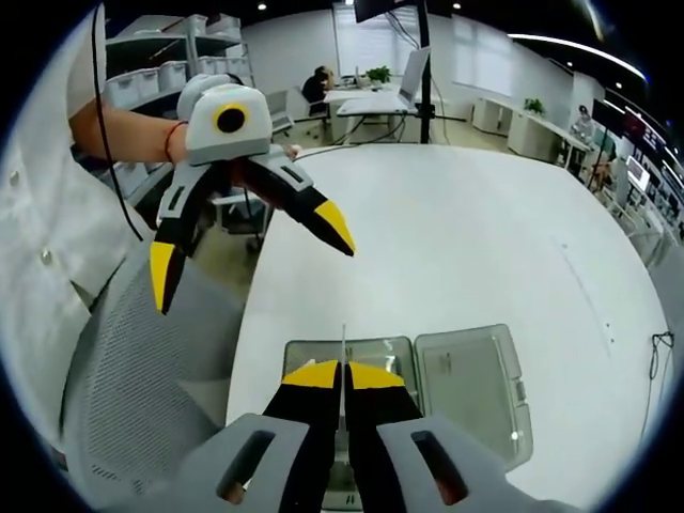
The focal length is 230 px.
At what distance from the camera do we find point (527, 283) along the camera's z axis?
0.258 meters

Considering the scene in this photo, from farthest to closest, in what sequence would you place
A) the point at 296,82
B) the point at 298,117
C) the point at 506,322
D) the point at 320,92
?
the point at 298,117, the point at 296,82, the point at 320,92, the point at 506,322

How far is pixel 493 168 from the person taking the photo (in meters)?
0.515

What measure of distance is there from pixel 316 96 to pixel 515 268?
3.289 meters

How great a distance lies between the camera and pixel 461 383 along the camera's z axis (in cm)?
17.0

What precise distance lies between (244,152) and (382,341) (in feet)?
0.684

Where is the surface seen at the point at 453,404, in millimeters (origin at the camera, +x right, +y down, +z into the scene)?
(101, 130, 158)

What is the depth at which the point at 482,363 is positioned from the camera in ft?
0.586

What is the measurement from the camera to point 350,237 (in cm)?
18.0

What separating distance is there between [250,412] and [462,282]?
11.93 inches

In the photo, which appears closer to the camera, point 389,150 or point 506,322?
point 506,322

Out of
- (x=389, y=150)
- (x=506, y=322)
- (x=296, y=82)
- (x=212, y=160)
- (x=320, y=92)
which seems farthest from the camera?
(x=296, y=82)

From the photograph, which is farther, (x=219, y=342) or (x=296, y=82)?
(x=296, y=82)

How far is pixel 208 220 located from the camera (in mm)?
950

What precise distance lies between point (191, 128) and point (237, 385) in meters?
0.256

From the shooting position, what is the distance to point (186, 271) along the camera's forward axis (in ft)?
0.707

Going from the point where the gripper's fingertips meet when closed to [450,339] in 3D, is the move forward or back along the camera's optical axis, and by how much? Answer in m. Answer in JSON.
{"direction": "forward", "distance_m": 0.071}

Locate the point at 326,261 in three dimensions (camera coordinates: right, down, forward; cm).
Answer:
(-2.3, -0.1, 32.2)

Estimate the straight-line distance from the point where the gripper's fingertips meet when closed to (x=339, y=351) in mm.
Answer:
77

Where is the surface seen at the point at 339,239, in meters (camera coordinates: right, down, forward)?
(-0.003, -0.017, 0.177)

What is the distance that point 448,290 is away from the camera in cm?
27.1

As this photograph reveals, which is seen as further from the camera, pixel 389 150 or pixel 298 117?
pixel 298 117

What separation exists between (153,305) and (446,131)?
4158 millimetres

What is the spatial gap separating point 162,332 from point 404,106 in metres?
0.848

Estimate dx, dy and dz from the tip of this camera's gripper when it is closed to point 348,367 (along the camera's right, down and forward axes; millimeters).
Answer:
(-1, -9, -21)

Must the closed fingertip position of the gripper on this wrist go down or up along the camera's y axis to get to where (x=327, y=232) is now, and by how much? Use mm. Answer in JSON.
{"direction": "up", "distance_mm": 85}

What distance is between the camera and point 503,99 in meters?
2.906
